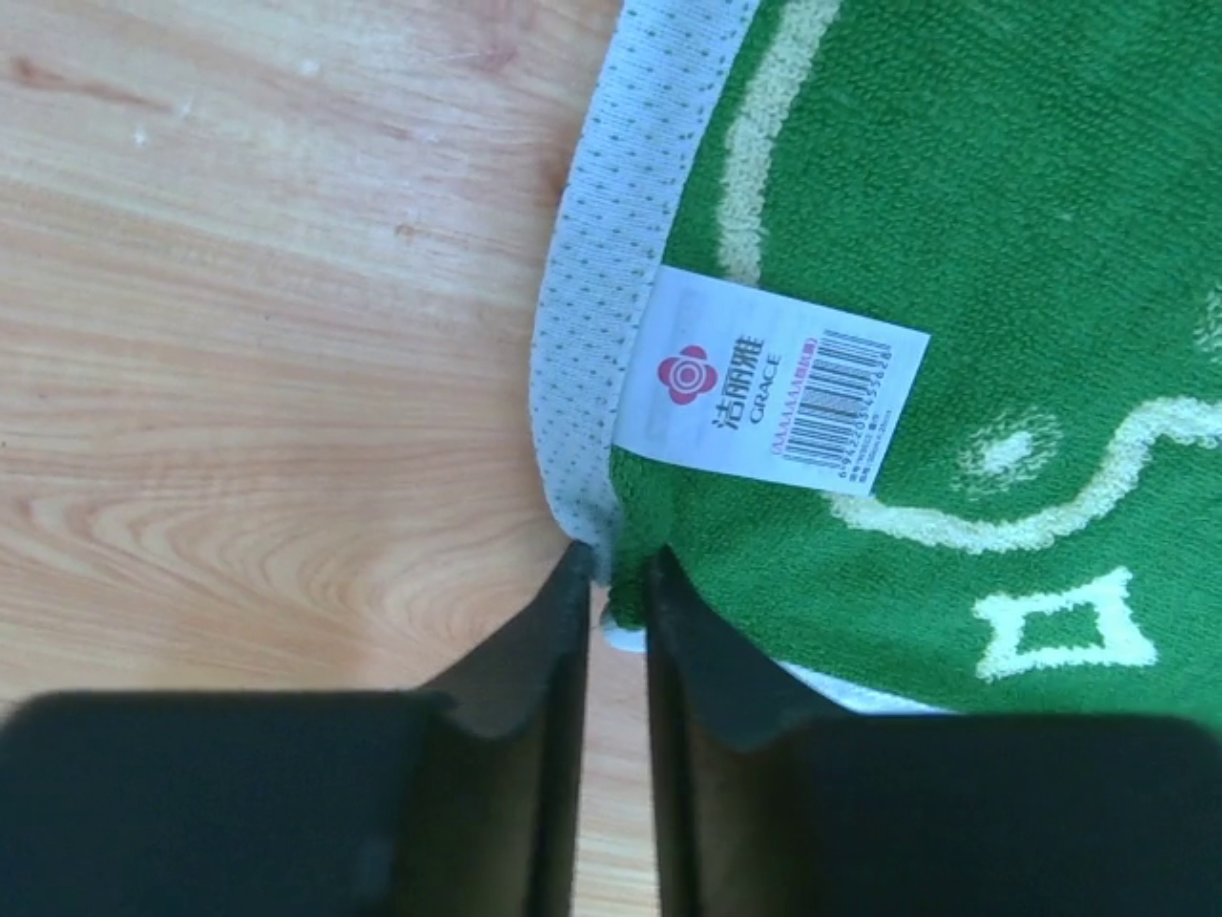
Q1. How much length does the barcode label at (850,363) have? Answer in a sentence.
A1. In the real world, the longest dimension of the barcode label at (850,363) is about 2.4 cm.

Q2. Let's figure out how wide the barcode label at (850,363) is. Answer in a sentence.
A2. To fit around the barcode label at (850,363), the fingers should spread 1.3 cm.

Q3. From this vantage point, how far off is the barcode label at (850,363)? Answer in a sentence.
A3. The barcode label at (850,363) has a depth from the camera of 12.7 cm.

